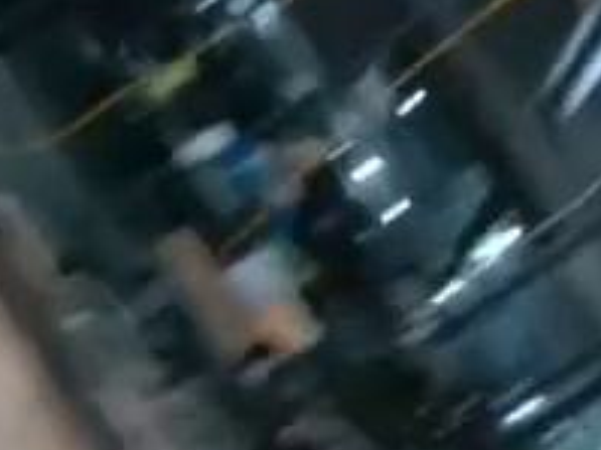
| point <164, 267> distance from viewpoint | 248.3 centimetres |
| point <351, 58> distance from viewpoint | 358.9 centimetres |
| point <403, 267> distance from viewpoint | 345.2 centimetres |
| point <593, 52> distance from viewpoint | 345.2 centimetres |
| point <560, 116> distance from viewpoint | 347.3 centimetres |
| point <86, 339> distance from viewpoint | 89.5 centimetres |
